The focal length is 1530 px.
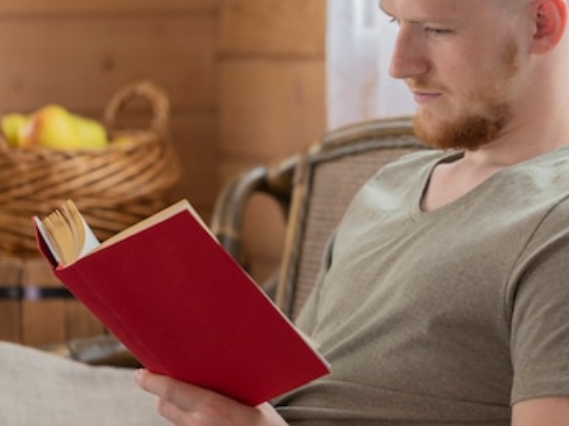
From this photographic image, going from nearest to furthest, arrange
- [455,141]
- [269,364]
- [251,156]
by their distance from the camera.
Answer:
[269,364]
[455,141]
[251,156]

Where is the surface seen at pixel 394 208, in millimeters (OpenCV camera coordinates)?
(112, -4, 1554)

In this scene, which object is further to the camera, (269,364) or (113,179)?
(113,179)

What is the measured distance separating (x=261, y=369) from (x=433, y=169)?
427mm

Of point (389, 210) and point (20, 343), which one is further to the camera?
point (20, 343)

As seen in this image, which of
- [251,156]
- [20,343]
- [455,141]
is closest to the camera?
[455,141]

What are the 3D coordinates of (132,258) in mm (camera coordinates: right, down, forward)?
(-114, 34, 1145)

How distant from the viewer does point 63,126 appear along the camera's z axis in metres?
2.44

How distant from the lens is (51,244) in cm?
126

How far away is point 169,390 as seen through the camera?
1.29 metres

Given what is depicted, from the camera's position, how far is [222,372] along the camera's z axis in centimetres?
126

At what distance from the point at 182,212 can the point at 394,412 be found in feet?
1.17

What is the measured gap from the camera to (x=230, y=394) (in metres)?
1.30

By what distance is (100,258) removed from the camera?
1.14 metres

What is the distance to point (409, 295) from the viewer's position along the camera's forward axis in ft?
4.47

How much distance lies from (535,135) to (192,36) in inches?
63.2

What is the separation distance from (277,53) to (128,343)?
151 centimetres

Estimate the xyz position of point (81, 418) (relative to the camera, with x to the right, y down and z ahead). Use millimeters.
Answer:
(-229, 231, 1720)

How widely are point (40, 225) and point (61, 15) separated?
66.7 inches

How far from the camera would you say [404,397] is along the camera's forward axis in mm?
1364

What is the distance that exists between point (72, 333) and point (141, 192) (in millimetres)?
272

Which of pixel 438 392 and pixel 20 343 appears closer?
pixel 438 392

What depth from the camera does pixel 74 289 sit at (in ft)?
4.01
